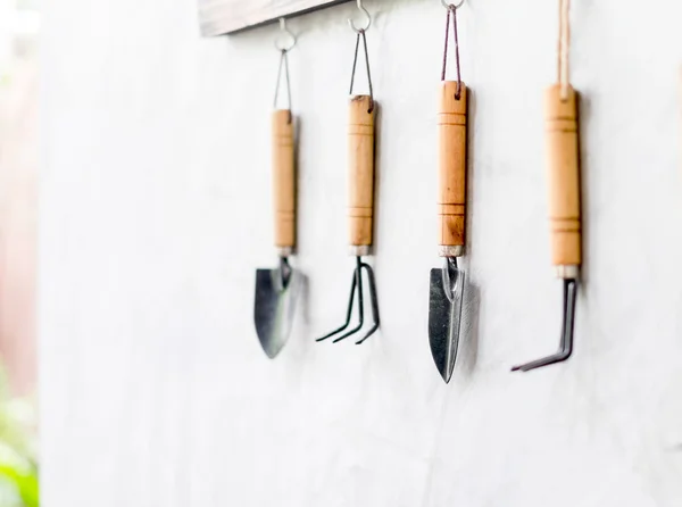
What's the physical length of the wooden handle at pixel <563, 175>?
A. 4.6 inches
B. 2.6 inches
A.
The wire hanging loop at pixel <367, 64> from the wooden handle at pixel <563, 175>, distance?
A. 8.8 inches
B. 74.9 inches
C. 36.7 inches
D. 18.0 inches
A.
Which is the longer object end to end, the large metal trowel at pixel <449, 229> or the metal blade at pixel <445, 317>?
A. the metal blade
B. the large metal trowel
B.
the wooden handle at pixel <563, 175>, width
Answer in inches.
0.8 inches.
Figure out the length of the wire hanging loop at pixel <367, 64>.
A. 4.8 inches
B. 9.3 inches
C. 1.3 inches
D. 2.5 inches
D.
